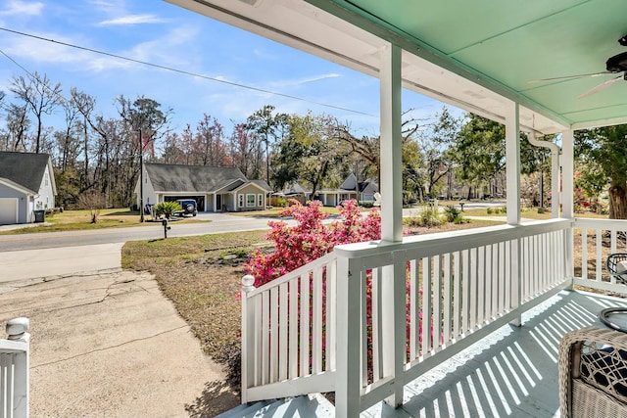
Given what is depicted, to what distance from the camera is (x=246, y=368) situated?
1790 millimetres

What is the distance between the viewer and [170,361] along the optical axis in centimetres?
276

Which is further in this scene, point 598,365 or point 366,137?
point 366,137

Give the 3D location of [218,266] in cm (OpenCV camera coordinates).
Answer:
(-199, 121, 593)

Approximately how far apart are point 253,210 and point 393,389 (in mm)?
10531

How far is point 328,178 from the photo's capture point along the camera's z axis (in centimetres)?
1111

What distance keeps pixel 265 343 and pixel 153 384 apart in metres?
1.51

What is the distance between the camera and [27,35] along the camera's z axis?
2.65 metres

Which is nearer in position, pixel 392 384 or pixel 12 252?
pixel 392 384

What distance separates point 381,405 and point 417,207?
865cm

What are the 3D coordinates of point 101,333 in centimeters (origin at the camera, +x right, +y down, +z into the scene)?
(-247, 145, 329)

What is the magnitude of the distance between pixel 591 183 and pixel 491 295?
6.43 metres

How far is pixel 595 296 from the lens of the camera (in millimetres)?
2889

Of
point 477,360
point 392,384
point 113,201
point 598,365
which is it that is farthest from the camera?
point 113,201

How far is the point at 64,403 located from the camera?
2.19 meters

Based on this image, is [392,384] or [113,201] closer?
[392,384]

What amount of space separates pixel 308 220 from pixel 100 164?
611 cm

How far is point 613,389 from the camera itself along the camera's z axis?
73 cm

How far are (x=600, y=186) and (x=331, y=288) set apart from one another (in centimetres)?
781

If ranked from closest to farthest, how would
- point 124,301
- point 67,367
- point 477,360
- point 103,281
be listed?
point 477,360, point 67,367, point 124,301, point 103,281

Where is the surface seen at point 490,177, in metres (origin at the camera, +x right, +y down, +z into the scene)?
(4.94, -0.88, 7.87)

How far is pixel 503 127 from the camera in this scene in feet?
22.0

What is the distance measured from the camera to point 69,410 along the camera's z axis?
2.11m
